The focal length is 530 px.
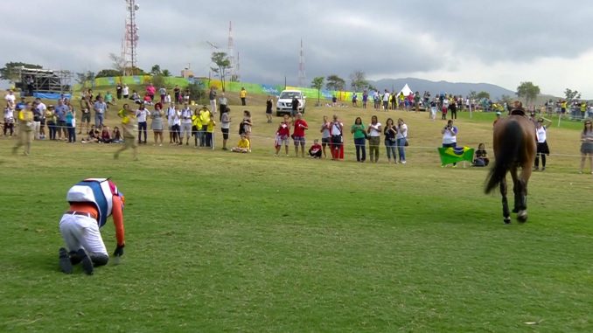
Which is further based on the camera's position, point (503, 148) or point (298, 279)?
point (503, 148)

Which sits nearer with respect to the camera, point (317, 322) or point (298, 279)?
point (317, 322)

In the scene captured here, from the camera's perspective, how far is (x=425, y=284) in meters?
5.70

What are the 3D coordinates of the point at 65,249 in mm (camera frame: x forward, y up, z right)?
(5910, -935, -2604)

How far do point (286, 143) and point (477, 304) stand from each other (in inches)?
726

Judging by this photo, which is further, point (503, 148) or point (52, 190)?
point (52, 190)

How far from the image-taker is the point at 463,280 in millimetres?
5852

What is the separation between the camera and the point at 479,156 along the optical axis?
21141 millimetres

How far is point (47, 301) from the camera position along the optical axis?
4945mm

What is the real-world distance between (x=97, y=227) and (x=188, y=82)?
191 ft

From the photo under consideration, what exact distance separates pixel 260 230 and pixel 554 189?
9665 millimetres

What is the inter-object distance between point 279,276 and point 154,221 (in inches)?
130

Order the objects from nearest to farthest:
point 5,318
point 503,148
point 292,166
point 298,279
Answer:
point 5,318
point 298,279
point 503,148
point 292,166

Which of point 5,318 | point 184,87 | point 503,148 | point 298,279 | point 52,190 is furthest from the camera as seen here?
point 184,87

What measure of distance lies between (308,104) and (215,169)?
130 feet

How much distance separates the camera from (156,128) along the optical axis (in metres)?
25.5

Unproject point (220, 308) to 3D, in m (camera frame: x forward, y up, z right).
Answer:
(4.91, -1.32, -0.71)

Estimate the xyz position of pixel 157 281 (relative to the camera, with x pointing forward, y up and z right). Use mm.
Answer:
(5582, -1227, -1474)

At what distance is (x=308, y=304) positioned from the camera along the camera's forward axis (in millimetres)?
5047

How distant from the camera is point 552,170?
2056cm

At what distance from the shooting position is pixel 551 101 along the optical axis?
55.7m

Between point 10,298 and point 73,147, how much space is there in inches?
749

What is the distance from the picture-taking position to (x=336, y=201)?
35.3ft
